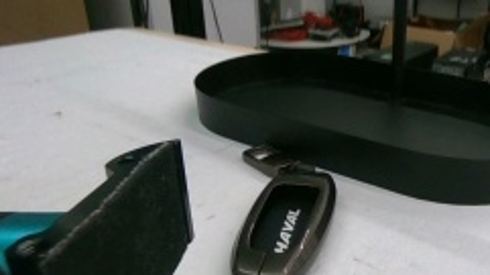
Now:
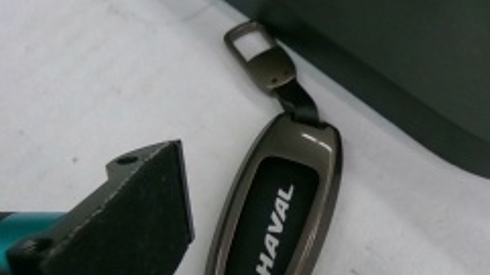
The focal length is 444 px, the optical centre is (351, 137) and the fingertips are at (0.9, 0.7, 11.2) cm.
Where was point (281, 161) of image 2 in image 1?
[289, 189]
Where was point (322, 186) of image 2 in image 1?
[321, 195]
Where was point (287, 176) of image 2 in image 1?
[294, 203]
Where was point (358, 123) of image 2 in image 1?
[346, 186]
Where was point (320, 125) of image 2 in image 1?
[317, 174]
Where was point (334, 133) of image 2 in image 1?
[328, 177]
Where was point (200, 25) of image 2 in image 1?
[225, 154]
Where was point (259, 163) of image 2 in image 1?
[271, 190]
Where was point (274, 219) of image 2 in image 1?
[286, 224]
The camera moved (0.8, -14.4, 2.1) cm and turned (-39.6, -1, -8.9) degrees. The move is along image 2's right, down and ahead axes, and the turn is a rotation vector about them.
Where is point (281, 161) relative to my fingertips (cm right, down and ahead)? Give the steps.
In image 1: (289, 189)
Lens distortion: small
With the camera's turn undone = (289, 189) rotated by (39.6, 1, 8.9) degrees = (305, -162)
Disparity in y = -162 - 161 = -323 px
Pixels from centre = -162 - 137 = -299 px
Depth = (focal length · move down - pixels from centre · move ahead) / disparity = (444 · (-14.4) - (-299) · 2.1) / (-323) = (-6393.6 - (-627.9)) / (-323) = -5765.7 / (-323) = 17.9 cm
Right of the camera = (x - centre x) · depth / focal length = (281 - 351) · 17.9 / 444 = -2.8 cm
Down from the camera = (y - centre y) · depth / focal length = (161 - 137) · 17.9 / 444 = 1.0 cm
Offset = (right, down, depth) - fingertips = (-2.8, 1.0, 17.9) - (0.9, 0.7, 11.2) = (-3.7, 0.3, 6.7) cm
If I closed now, would that point be between the fingertips? no
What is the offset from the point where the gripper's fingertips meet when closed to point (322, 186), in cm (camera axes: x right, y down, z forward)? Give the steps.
In image 1: (321, 195)
Lens distortion: small
With the camera's turn undone = (321, 195) rotated by (39.6, 1, 8.9) degrees = (342, -147)
Disparity in y = -147 - 186 = -333 px
Pixels from centre = -147 - 137 = -284 px
Depth = (focal length · move down - pixels from centre · move ahead) / disparity = (444 · (-14.4) - (-284) · 2.1) / (-333) = (-6393.6 - (-596.4)) / (-333) = -5797.2 / (-333) = 17.4 cm
Right of the camera = (x - centre x) · depth / focal length = (322 - 351) · 17.4 / 444 = -1.1 cm
Down from the camera = (y - centre y) · depth / focal length = (186 - 137) · 17.4 / 444 = 1.9 cm
Offset = (right, down, depth) - fingertips = (-1.1, 1.9, 17.4) - (0.9, 0.7, 11.2) = (-2.0, 1.2, 6.2) cm
If I closed now, would that point be between the fingertips? no
